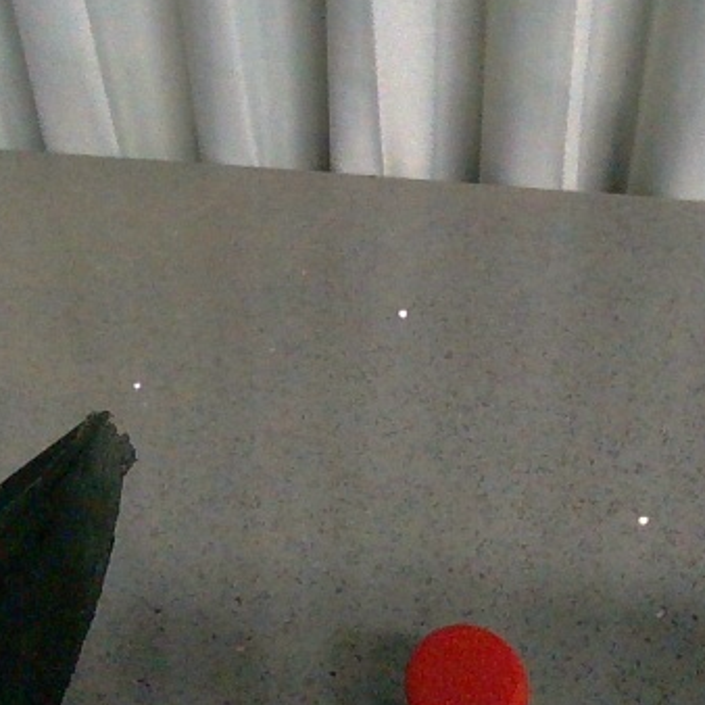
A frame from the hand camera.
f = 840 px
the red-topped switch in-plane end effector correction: 1.6 cm right, 14.4 cm down.
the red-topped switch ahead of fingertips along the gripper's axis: 6.5 cm.
